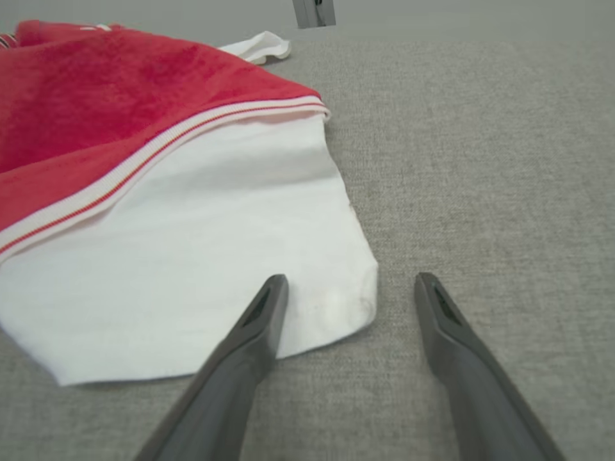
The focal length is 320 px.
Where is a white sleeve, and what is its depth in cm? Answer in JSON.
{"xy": [193, 256], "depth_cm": 11.3}
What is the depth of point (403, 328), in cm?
9.3
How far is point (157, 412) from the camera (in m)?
0.087
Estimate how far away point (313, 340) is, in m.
0.094
